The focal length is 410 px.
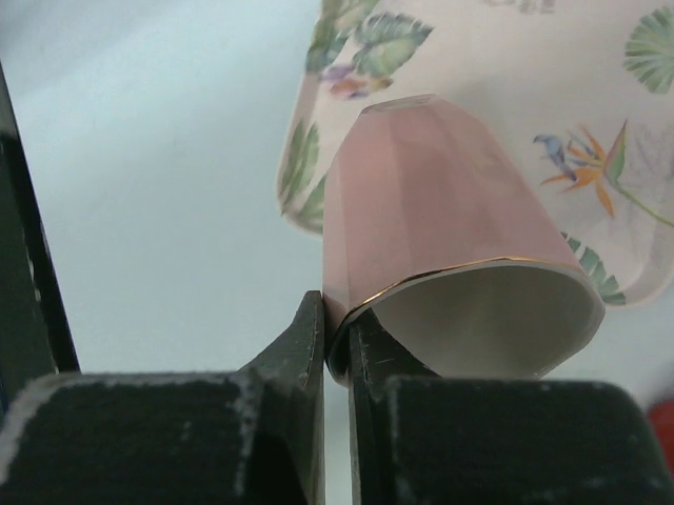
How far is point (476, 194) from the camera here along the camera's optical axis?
0.127 meters

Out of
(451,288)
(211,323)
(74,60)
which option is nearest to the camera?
(451,288)

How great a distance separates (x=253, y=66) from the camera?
1.220 feet

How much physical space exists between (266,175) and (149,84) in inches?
5.99

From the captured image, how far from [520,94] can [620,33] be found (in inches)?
3.44

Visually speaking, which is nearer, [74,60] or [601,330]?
[601,330]

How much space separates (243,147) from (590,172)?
28.5 centimetres

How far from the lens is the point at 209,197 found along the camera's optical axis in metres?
0.368

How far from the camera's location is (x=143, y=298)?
0.371 metres

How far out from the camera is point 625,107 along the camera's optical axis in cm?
31.3

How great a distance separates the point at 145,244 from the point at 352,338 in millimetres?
331

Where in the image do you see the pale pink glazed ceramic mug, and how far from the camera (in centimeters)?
[442,233], 11.6 centimeters

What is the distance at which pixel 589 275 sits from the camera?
31.0cm

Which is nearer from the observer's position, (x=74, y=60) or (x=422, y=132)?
(x=422, y=132)

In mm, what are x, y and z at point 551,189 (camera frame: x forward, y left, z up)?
(317, -163, 50)

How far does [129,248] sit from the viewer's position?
37.8 centimetres

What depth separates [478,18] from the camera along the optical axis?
1.101ft

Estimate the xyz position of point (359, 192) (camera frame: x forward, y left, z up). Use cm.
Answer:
(14.0, -0.6, 2.1)
